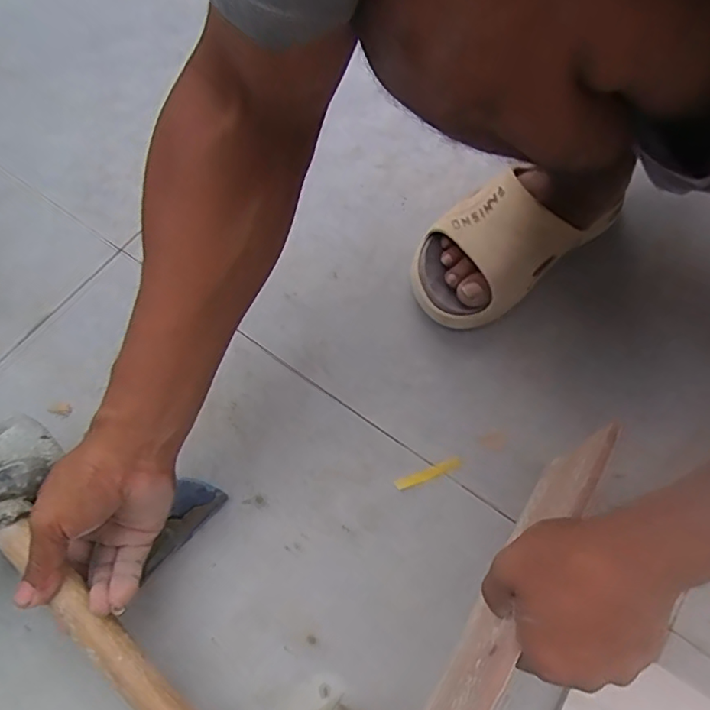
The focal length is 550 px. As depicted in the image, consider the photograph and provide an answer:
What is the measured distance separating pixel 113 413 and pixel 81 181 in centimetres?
31.6

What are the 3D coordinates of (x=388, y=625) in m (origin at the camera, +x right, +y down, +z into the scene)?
(0.027, 0.213, 0.423)

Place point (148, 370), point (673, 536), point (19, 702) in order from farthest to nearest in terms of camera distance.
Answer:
point (19, 702), point (148, 370), point (673, 536)

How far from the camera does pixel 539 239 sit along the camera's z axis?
48.7 cm

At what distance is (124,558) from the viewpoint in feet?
1.234

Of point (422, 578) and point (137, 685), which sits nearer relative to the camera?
point (137, 685)

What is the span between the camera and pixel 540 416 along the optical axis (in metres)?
0.490

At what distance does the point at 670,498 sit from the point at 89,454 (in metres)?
0.336

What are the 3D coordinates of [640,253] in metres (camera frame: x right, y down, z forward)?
(0.299, -0.106, 0.573)

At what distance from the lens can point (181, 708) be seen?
343mm

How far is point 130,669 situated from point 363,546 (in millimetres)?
185

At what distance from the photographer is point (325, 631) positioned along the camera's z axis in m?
0.417

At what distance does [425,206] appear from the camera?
0.586 metres

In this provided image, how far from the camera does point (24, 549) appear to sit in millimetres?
353

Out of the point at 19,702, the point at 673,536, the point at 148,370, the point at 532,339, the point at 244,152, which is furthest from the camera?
the point at 532,339

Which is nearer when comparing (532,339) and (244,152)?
(244,152)

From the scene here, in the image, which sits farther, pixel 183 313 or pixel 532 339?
pixel 532 339

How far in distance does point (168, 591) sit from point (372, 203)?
1.369 feet

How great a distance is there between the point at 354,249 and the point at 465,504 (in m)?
0.274

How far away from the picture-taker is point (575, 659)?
28.0 centimetres

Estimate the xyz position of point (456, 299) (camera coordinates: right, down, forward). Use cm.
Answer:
(9.4, -5.1, 50.6)

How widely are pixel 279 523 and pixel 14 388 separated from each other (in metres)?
0.260

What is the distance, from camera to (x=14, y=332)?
0.509 metres
